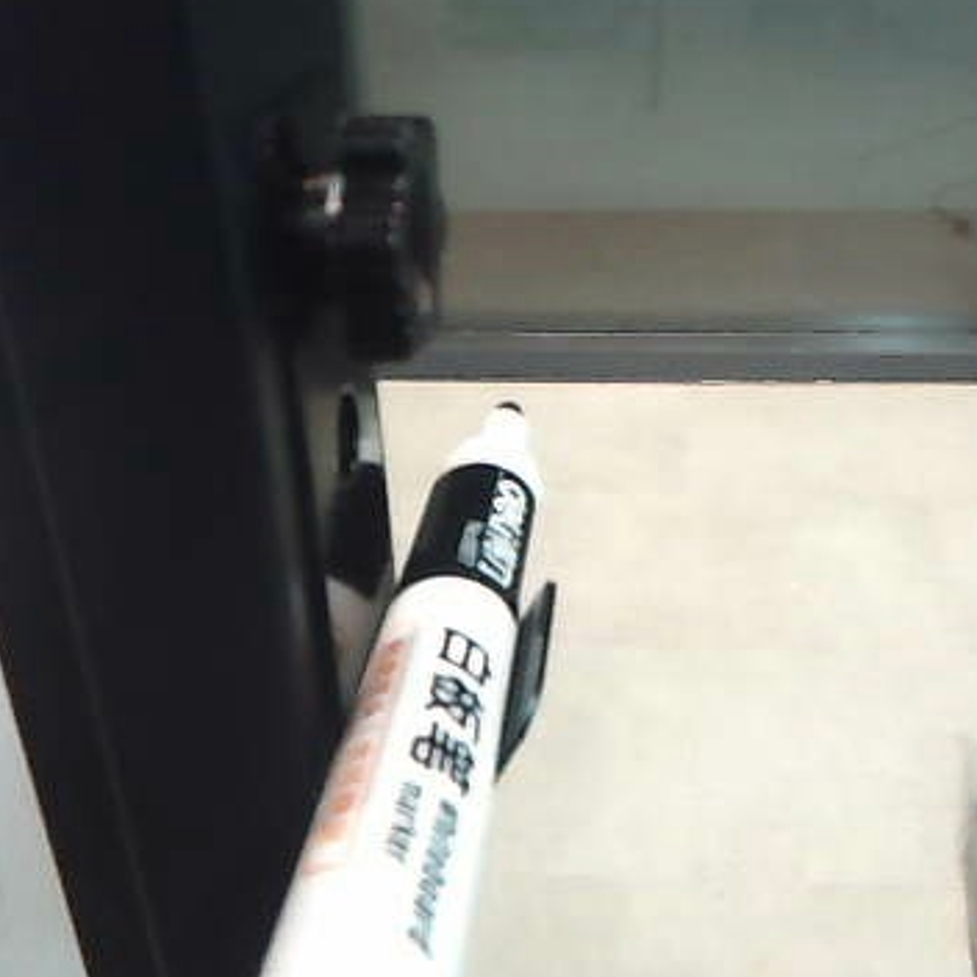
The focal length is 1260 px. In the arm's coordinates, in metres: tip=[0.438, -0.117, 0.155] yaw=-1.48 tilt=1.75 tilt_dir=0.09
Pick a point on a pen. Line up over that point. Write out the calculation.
Pen: pixel (417, 759)
Spot straight below the gripper: (471, 931)
Error right in the image: about -0.007 m
Error up in the image: about 0.017 m
Image right, in the arm's axes = (cos(yaw), sin(yaw)) = (cos(-1.48), sin(-1.48)) = (0.091, -0.996)
Image up, in the arm's axes = (-sin(yaw), cos(yaw)) = (0.996, 0.091)
Move = error right * image right + error up * image up = -0.007 * (0.091, -0.996) + 0.017 * (0.996, 0.091) = (0.016, 0.009) m
New position = tip + move = (0.438, -0.117) + (0.016, 0.009) = (0.454, -0.108) m
Distance to move = sqrt(0.016^2 + 0.009^2) = 0.018 m
Already lined up (within 0.02 m)? 0.018 < 0.02, so yes
